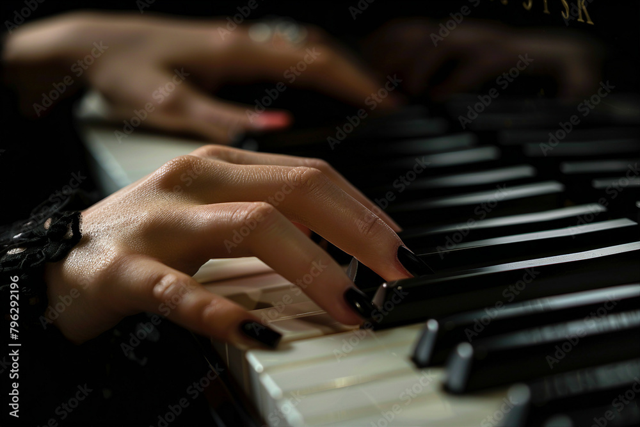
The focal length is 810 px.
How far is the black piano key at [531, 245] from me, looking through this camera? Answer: 30.9cm.
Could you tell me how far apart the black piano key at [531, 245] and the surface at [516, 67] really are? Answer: 17.6cm.
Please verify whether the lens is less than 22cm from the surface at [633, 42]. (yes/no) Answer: No.
